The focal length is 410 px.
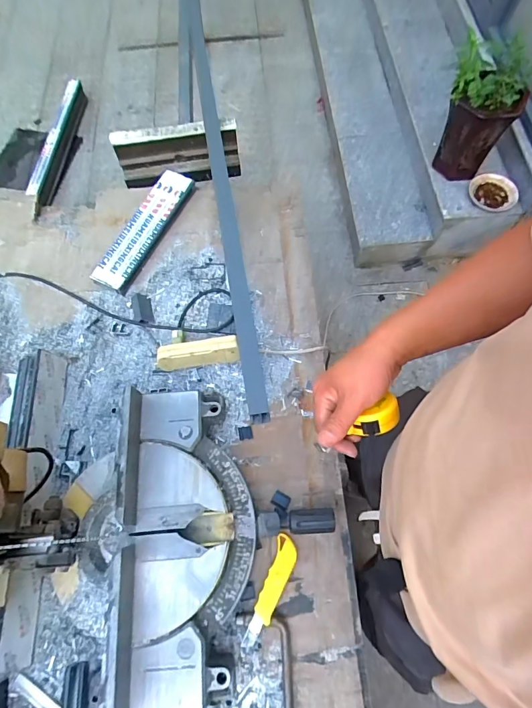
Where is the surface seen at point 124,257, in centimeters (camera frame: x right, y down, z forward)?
(-32.3, -21.9, 93.4)

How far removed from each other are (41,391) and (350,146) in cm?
187.7

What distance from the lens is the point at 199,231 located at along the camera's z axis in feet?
3.236

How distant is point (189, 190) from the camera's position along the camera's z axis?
3.293 ft

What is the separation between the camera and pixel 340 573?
69.3 cm

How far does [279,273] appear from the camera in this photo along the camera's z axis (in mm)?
941

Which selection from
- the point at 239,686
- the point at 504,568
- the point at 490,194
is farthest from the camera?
the point at 490,194

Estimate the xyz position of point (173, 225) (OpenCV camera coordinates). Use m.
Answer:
(-0.221, -0.310, 0.983)

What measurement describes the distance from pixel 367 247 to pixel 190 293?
103.8 centimetres

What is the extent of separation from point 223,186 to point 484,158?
3.681ft

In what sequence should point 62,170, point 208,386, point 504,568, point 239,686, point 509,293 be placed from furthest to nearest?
point 62,170, point 208,386, point 239,686, point 509,293, point 504,568

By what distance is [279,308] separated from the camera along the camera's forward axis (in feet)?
2.967

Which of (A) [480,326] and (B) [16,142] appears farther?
(B) [16,142]

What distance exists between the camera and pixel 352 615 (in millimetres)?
669

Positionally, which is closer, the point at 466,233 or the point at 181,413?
the point at 181,413

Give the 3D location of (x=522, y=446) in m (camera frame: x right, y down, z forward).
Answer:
(0.162, 0.058, 0.259)

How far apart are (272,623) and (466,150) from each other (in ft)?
5.514

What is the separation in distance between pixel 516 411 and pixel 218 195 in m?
0.935

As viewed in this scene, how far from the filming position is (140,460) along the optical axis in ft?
2.315

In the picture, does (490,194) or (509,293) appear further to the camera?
(490,194)

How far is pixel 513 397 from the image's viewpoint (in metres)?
0.274

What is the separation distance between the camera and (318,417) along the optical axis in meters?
0.494

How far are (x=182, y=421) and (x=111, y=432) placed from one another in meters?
0.163
